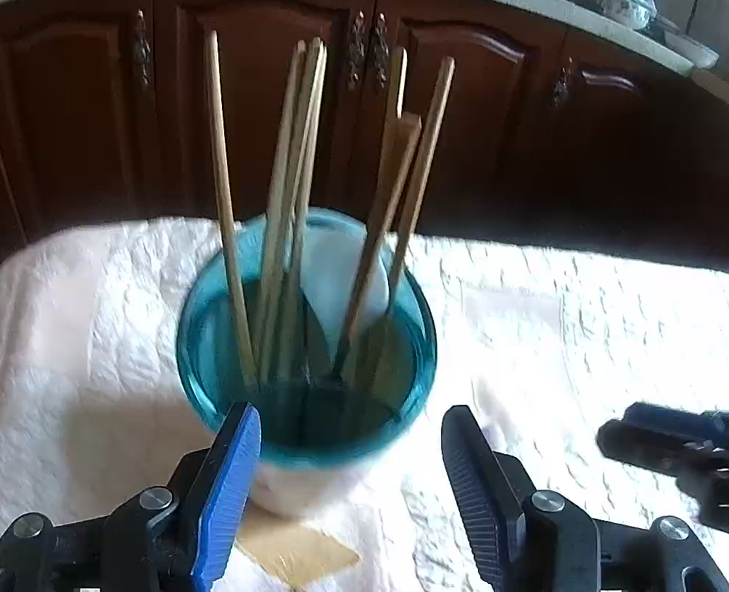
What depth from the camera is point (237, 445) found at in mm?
98

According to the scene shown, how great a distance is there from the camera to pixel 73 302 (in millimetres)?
281

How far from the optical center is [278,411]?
0.669ft

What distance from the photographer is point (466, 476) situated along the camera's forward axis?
9.8 centimetres

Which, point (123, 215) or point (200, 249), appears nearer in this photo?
point (200, 249)

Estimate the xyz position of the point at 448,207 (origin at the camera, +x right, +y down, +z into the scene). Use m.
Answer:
(0.198, -0.207, 1.024)

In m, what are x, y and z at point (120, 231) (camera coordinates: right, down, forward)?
(-0.198, -0.054, 0.323)

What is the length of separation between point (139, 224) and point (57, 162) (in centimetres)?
66.9

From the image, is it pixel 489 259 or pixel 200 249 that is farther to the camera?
pixel 489 259

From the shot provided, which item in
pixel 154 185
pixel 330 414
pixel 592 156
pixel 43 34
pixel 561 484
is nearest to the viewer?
pixel 330 414

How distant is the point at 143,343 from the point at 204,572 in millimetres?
255

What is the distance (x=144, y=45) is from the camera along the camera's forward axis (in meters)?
0.642

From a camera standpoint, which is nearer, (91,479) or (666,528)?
(666,528)

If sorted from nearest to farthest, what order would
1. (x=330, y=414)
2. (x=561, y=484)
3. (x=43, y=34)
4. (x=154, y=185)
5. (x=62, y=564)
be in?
(x=62, y=564) → (x=330, y=414) → (x=561, y=484) → (x=43, y=34) → (x=154, y=185)

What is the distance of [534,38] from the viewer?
2.417 ft

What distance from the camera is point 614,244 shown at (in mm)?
1170

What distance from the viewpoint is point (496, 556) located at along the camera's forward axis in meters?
0.072

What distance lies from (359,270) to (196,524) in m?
0.144

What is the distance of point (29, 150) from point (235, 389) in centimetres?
88.9

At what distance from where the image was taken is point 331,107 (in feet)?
2.648

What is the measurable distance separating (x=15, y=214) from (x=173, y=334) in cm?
88.4

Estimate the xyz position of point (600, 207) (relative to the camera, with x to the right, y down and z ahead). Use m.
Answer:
(0.640, -0.241, 1.074)

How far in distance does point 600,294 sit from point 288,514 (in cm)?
33.5
